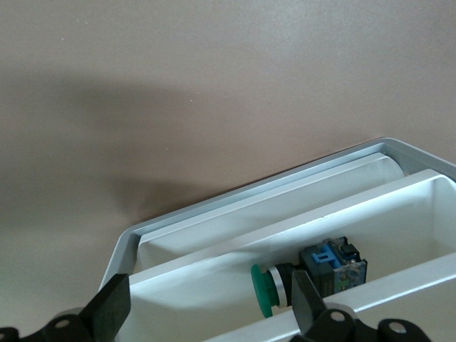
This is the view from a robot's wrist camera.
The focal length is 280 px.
approx. length of the green-capped button at (267,288) (metres) = 0.032
distance from camera to the drawer at (214,286) (metres) = 0.205
